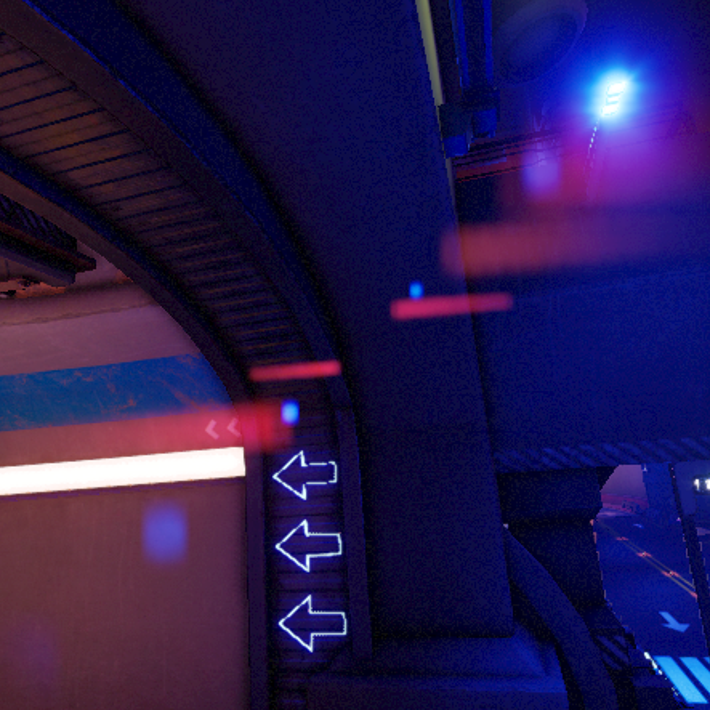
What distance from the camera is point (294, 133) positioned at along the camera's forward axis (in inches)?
256

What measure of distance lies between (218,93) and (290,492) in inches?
305

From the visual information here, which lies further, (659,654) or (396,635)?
(659,654)

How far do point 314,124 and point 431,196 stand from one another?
2.11m

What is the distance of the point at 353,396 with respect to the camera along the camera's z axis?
1054 centimetres

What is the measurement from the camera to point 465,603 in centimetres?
960

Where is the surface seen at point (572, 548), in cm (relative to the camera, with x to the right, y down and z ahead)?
(532, 472, 1254)

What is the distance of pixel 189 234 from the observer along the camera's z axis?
7.60 metres

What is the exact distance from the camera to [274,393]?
10876mm

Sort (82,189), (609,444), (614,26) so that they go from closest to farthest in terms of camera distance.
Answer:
(82,189), (609,444), (614,26)

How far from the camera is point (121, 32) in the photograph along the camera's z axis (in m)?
4.57

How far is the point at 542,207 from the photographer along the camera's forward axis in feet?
33.6

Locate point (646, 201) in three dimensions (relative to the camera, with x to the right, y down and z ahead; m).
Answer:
(5.61, -2.96, 9.72)

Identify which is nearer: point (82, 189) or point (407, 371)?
point (82, 189)

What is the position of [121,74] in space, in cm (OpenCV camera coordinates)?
(-207, -248, 450)

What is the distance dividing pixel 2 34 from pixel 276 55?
2.42m

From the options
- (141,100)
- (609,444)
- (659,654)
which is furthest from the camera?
(659,654)

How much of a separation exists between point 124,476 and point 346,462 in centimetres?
605

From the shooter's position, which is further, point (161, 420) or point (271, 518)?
point (161, 420)

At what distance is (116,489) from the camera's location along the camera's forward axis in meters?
12.5

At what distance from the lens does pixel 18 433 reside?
1230cm

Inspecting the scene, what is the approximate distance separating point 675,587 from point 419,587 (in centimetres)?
2620

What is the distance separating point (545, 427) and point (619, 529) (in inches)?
1788
